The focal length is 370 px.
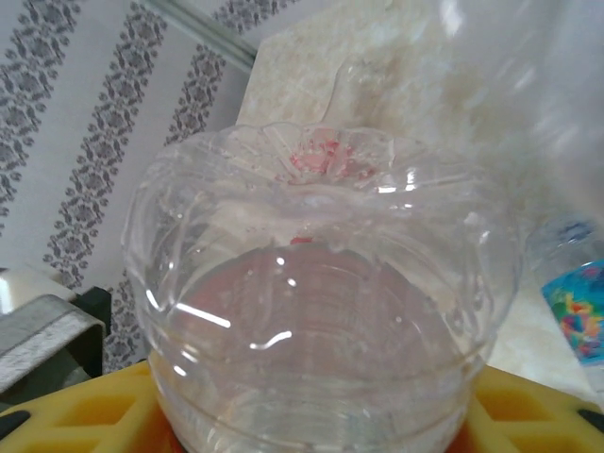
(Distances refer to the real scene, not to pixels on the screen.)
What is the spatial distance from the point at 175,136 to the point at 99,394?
2.443ft

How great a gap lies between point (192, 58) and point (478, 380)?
0.821m

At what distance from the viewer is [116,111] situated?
2.215 feet

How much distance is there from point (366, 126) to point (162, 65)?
18.59 inches

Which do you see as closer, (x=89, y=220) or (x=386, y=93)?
(x=386, y=93)

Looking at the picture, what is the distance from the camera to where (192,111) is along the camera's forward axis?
2.512 feet

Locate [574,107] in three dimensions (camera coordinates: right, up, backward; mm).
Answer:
(219, 100, -296)

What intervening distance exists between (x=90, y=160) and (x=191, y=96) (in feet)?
0.775

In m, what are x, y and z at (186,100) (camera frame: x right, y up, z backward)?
(-0.237, 0.266, -0.755)

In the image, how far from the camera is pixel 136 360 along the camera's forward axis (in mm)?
741

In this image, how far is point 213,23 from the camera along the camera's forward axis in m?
0.739

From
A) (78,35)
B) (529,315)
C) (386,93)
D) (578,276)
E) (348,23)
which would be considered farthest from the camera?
(78,35)

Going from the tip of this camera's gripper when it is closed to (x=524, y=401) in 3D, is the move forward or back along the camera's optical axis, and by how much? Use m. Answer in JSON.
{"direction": "back", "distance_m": 0.024}

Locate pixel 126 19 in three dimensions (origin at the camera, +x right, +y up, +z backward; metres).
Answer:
(-0.319, 0.384, -0.668)

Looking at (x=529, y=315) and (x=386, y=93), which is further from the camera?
(x=386, y=93)

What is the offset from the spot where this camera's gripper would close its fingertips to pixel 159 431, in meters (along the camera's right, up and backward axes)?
(-0.028, -0.003, 0.023)

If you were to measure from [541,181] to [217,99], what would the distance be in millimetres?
670

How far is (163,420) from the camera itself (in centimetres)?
7.1

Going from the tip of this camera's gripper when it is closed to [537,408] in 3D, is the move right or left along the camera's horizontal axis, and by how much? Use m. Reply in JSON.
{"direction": "right", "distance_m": 0.042}

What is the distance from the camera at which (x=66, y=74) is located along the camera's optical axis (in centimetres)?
62.0

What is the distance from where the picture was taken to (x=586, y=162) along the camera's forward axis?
28.0 centimetres

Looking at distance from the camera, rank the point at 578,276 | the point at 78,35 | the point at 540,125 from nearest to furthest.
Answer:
the point at 578,276 → the point at 540,125 → the point at 78,35

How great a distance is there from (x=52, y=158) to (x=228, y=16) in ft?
1.359

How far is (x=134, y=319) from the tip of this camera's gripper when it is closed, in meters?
0.734

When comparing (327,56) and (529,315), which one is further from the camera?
(327,56)

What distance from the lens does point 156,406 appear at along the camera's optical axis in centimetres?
6.9

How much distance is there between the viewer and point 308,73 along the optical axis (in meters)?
0.603
